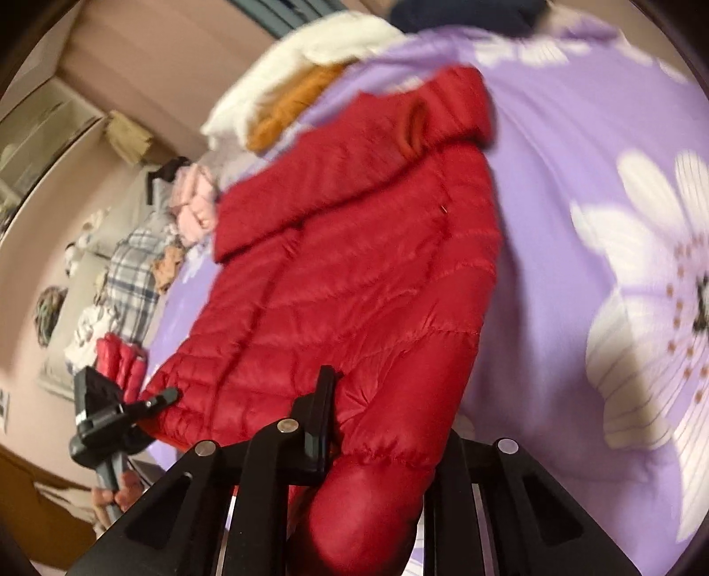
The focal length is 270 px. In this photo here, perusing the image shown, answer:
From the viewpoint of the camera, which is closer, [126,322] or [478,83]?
[478,83]

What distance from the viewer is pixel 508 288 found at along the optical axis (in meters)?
0.145

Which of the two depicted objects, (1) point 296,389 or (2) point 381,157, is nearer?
(1) point 296,389

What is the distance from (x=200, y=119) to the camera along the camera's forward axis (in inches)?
44.38

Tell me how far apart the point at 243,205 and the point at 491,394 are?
39.2 centimetres

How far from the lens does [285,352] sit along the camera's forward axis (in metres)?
0.185

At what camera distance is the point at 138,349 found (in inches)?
23.99

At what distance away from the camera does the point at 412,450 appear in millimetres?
64

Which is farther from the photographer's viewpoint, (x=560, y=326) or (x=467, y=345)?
(x=560, y=326)

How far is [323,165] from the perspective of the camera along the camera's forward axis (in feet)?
0.885

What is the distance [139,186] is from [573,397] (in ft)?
6.016

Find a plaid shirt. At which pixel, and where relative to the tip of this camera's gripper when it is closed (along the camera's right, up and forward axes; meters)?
(133,284), offset (-0.845, 0.108, 0.670)

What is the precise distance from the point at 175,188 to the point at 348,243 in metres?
0.809

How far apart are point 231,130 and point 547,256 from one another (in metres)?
0.716

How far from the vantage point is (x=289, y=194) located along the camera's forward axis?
30.1 centimetres

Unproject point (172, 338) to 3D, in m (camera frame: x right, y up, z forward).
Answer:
(-0.415, -0.082, 0.526)

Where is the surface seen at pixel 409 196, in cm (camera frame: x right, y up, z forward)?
(4.5, 8.5, 20.2)

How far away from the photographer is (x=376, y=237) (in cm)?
20.3
